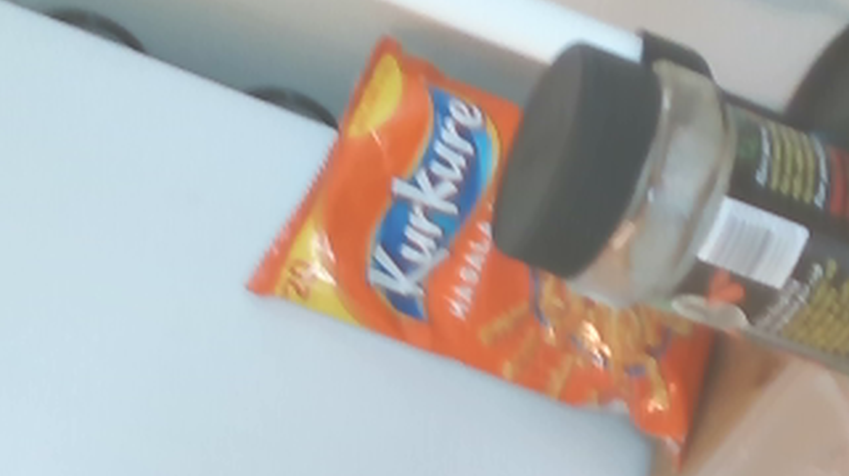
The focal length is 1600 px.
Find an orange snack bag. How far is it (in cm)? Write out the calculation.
Location: (384, 247)
Opposite edges: (326, 167), (703, 372)
Size in pixels = sqrt((703 - 326)^2 + (372 - 167)^2) = 429 px
Real size: about 17.9 cm
Depth = focal length * real size / size in pixels = 1600 * 17.9 / 429 = 66.8 cm
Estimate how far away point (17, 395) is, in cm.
66.5
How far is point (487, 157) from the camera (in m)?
0.663
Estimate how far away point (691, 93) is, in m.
0.420
